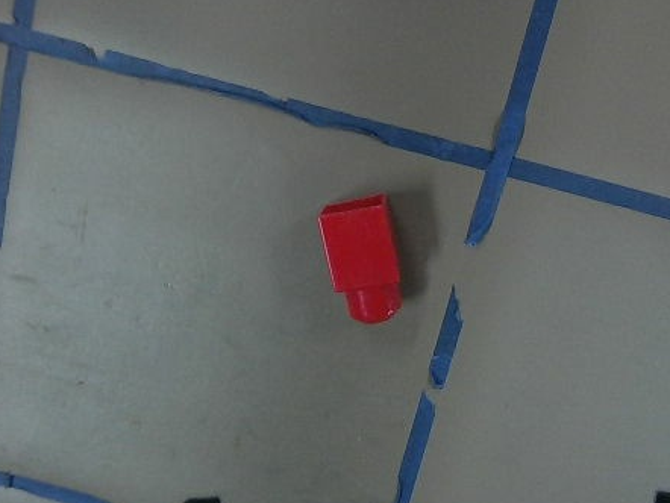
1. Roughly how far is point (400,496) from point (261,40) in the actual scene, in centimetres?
~24.6 centimetres
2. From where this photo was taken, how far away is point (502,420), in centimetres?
~36.3 centimetres
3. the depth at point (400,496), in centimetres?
~37.9 centimetres
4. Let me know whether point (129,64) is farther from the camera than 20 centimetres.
yes
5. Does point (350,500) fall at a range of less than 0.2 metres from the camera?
no
